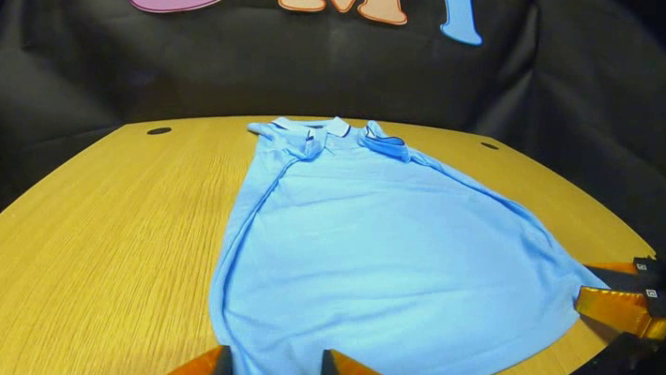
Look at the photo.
The range from the camera to the point at (x=194, y=37) is 22.9 inches.
The range from the camera to the point at (x=70, y=170) is 13.8 inches.
The range from the camera to the point at (x=60, y=298) is 5.3 inches.
The range from the camera to the point at (x=198, y=349) is 5.2 inches.
